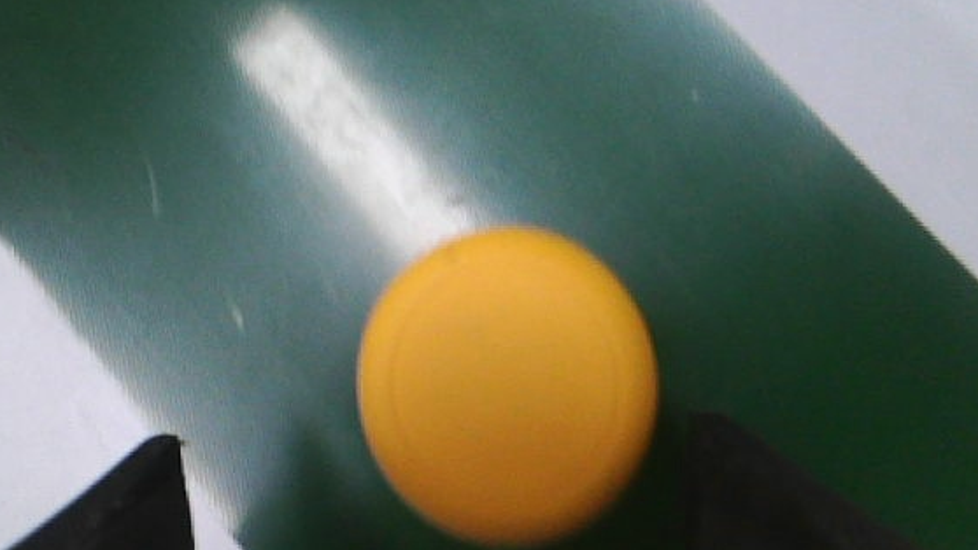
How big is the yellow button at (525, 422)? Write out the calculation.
Real size ≈ 4.0 cm
Edge pixels: (439, 250), (578, 527)
Size in the image = √((578 − 439)² + (527 − 250)²) = 310 px
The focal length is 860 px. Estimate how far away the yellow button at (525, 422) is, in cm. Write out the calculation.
Depth = focal length × real size ÷ size in the image = 860 × 4.0 ÷ 310 = 11.1 cm
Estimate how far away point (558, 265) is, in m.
0.113
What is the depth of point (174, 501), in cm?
10.6
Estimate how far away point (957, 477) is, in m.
0.167
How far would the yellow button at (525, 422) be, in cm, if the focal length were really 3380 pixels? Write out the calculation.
Depth = focal length × real size ÷ size in the image = 3380 × 4.0 ÷ 310 = 43.6 cm
